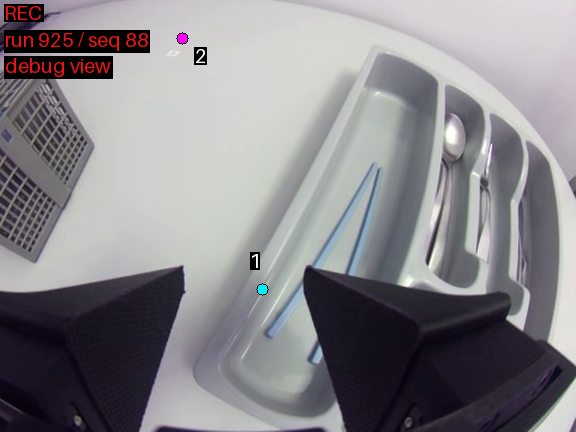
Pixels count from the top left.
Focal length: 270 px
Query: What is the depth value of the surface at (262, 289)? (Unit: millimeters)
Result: 154mm
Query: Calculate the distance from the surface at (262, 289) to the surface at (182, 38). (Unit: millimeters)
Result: 395mm
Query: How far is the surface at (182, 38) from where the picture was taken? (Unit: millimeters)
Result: 336mm
